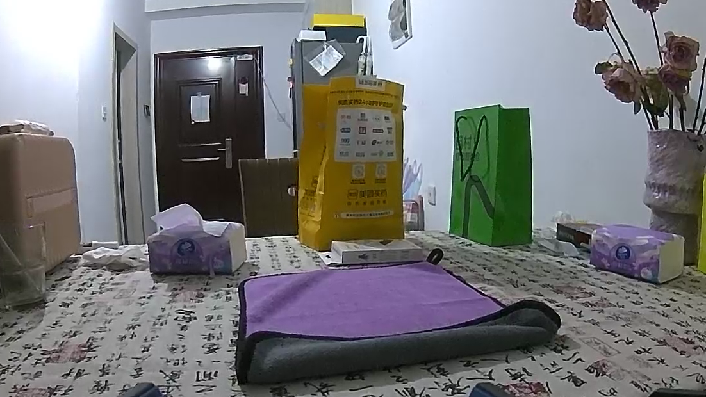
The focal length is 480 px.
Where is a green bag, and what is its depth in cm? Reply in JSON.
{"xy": [491, 178], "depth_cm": 84.9}
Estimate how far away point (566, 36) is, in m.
1.078
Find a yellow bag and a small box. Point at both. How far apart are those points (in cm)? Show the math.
Yellow bag: pixel (352, 155), depth ≈ 80.0 cm
Small box: pixel (619, 248), depth ≈ 61.6 cm
Difference in the image plane ≈ 42.6 cm
Depth difference = 80.0 - 61.6 = 18.4 cm
Total distance = √(difference in the image plane² + depth difference²) = √(42.6² + 18.4²) = 46.4 cm
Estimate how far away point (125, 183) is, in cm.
403.7
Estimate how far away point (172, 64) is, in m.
4.591
